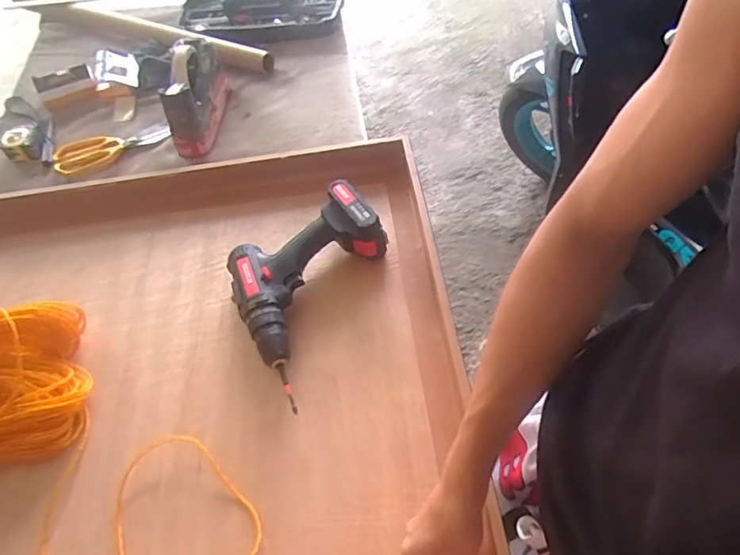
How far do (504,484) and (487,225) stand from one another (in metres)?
1.323

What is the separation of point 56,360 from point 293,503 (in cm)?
35.2

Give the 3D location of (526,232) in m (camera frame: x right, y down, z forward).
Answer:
(0.532, -0.152, 1.718)

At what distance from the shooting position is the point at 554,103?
112.2cm

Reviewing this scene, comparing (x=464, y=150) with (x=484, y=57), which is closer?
(x=464, y=150)

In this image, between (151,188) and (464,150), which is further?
(464,150)

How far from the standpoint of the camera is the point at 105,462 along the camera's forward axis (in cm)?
57.8

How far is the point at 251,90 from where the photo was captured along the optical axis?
98.1 centimetres

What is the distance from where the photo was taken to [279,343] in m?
0.602

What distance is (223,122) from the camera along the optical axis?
3.099ft

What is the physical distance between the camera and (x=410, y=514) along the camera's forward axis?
50.9 cm

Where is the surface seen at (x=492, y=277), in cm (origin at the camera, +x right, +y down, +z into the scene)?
(39.0, 0.1, 160.3)

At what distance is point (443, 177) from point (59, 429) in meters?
1.565

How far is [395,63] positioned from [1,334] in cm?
217.5

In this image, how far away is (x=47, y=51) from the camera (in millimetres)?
1115

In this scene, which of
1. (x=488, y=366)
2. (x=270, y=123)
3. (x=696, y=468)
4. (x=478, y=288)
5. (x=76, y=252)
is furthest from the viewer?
(x=478, y=288)

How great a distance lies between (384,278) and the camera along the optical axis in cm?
68.4

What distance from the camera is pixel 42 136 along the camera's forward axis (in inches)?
36.35

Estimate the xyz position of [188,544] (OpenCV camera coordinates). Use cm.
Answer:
(-18.4, 27.0, 51.2)

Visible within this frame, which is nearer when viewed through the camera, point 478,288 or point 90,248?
point 90,248

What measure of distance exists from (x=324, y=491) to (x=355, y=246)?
29.7 centimetres

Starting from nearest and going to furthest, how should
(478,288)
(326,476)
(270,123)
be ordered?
(326,476) < (270,123) < (478,288)

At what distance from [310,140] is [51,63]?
0.690m
